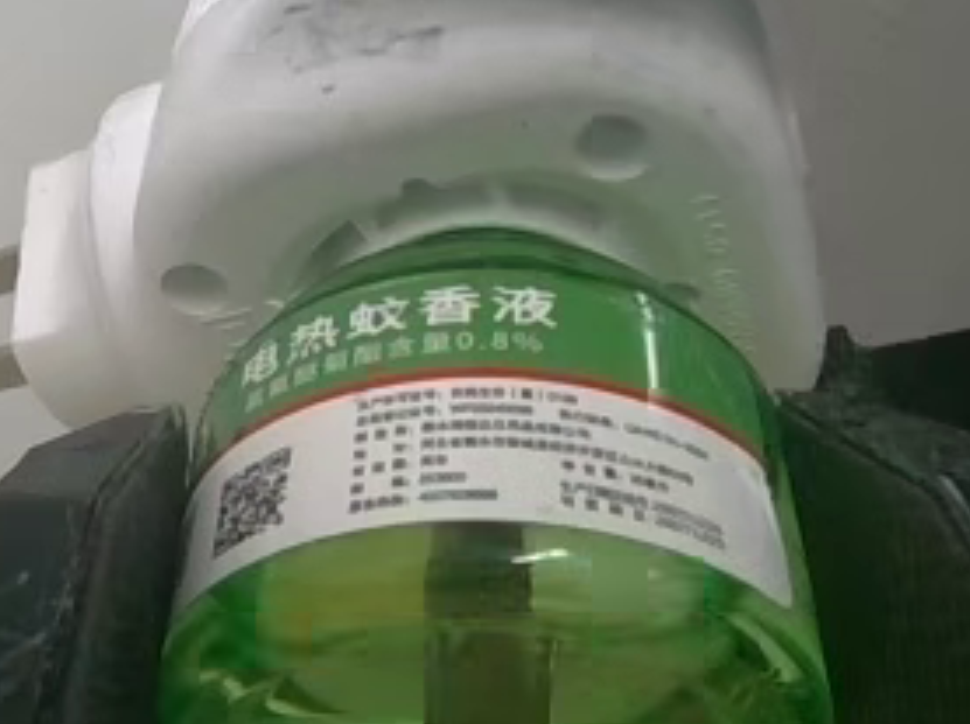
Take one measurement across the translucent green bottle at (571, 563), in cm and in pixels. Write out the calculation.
Physical size ≈ 3.5 cm
Opposite edges: (183, 563), (800, 563)
Size in the image = 800 − 183 = 617 px
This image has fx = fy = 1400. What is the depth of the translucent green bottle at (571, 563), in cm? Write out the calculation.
Depth = focal length × physical size ÷ size in the image = 1400 × 3.5 ÷ 617 = 7.9 cm
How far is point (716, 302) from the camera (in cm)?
10.4
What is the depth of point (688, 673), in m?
0.074
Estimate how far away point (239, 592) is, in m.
0.075
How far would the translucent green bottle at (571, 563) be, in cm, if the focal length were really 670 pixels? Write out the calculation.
Depth = focal length × physical size ÷ size in the image = 670 × 3.5 ÷ 617 = 3.8 cm
